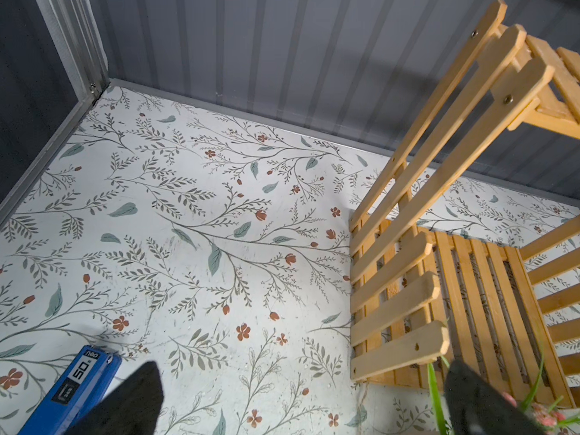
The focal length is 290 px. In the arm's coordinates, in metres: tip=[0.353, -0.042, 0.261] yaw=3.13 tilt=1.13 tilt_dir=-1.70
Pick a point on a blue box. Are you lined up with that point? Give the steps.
Blue box: at (68, 399)
Spot straight below the gripper: (241, 418)
Gap right in the picture ≈ -0.142 m
Gap up in the picture ≈ 0.008 m
Picture right, in the arm's axes = (cos(yaw), sin(yaw)) = (cos(3.13), sin(3.13)) = (-1.000, 0.012)
Picture up, in the arm's axes = (-sin(yaw), cos(yaw)) = (-0.012, -1.000)
Move = gap right × picture right + gap up × picture up = -0.142 × (-1.000, 0.012) + 0.008 × (-0.012, -1.000) = (0.142, -0.010) m
New position = tip + move = (0.353, -0.042) + (0.142, -0.010) = (0.495, -0.052) m
Distance to move = √(0.142² + (-0.010)²) = 0.142 m
Lined up (within 0.02 m)? 0.142 ≥ 0.02, so no
